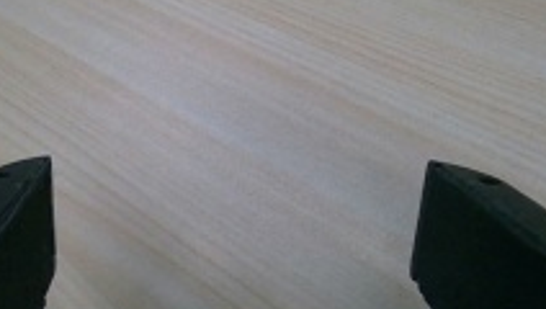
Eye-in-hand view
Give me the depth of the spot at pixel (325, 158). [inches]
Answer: 5.5 inches.
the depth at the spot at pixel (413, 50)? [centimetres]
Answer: 15.6 centimetres.
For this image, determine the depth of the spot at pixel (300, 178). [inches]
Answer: 5.4 inches.
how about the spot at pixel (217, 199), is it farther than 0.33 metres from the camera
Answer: No.
